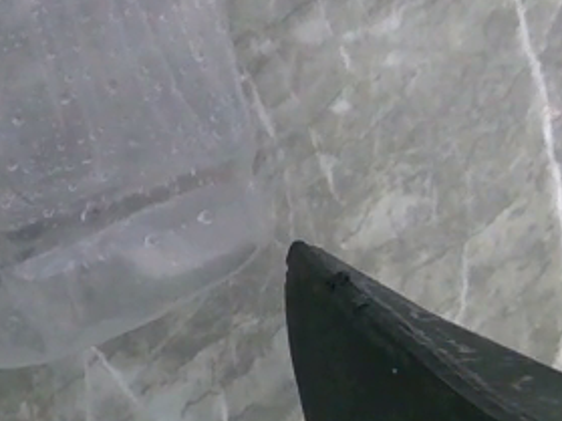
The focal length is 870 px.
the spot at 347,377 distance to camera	12.3 centimeters
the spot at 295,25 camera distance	20.4 centimeters
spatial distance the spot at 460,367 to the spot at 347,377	2.4 centimeters
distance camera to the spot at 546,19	23.7 centimeters
